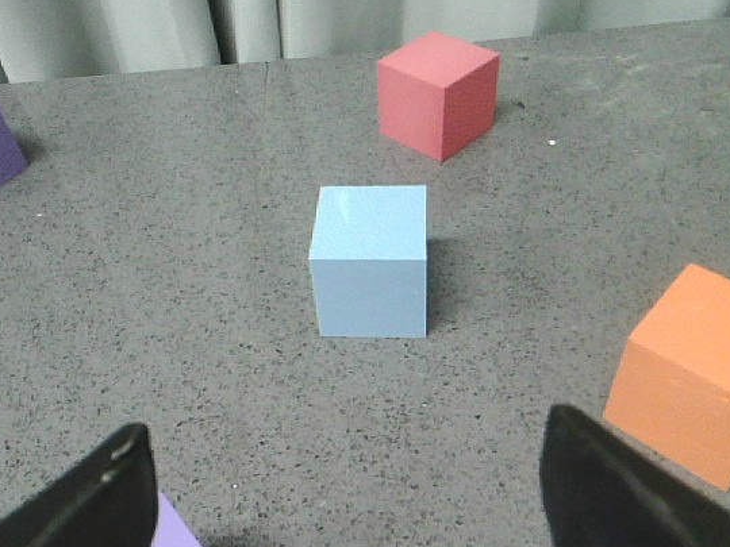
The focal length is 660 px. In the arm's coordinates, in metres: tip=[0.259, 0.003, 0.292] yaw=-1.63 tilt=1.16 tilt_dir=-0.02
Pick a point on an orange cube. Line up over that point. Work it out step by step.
Orange cube: pixel (695, 385)
Going straight down, the gripper lands: below the picture
Offset right in the picture: about 0.127 m
Offset up in the picture: about 0.105 m
Picture right, in the arm's axes = (cos(yaw), sin(yaw)) = (cos(-1.63), sin(-1.63)) = (-0.059, -0.998)
Picture up, in the arm's axes = (-sin(yaw), cos(yaw)) = (0.998, -0.059)
Move = offset right * picture right + offset up * picture up = 0.127 * (-0.059, -0.998) + 0.105 * (0.998, -0.059) = (0.097, -0.133) m
New position = tip + move = (0.259, 0.003) + (0.097, -0.133) = (0.356, -0.130) m
Distance to move = sqrt(0.097^2 + (-0.133)^2) = 0.165 m
Lined up to begin with (within 0.02 m)? 0.165 >= 0.02, so no
